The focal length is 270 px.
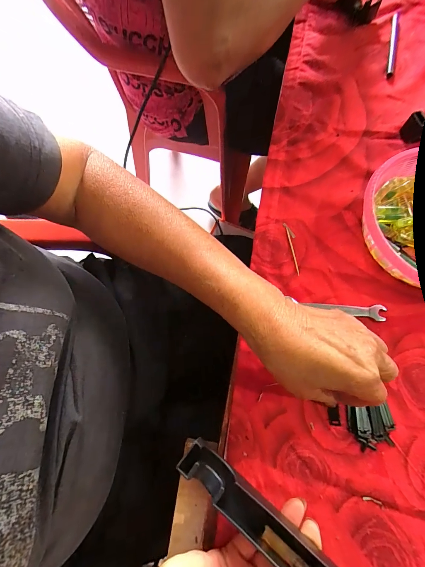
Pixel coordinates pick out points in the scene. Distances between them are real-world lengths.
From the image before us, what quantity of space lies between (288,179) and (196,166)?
0.731m

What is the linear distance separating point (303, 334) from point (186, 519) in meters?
0.217

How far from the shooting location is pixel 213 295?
8.73 inches

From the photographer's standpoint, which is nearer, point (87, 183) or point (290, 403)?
point (87, 183)

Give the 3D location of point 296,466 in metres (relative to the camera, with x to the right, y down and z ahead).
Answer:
(0.080, 0.174, 0.253)

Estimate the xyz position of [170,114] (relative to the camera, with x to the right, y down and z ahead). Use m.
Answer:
(-0.078, -0.317, 0.501)

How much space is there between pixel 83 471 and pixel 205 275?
0.184 m

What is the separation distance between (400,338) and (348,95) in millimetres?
351

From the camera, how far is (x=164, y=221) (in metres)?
0.226

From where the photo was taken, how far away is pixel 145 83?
0.459 meters

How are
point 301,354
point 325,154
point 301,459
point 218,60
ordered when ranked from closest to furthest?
point 301,354 → point 301,459 → point 218,60 → point 325,154

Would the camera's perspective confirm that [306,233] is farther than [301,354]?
Yes

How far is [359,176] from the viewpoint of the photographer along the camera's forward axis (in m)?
0.350

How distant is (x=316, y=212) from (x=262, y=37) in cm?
21.9

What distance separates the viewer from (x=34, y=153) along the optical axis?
0.190 m

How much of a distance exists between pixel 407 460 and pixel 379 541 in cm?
7.3

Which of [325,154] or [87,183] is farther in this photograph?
[325,154]

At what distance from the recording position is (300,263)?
0.314m

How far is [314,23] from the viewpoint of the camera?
1.422 ft

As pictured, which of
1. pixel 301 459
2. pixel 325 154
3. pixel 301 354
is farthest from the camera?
pixel 325 154

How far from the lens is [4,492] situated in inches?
6.20

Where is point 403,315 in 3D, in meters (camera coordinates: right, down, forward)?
(0.212, 0.036, 0.296)

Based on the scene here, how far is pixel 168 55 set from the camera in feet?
1.353
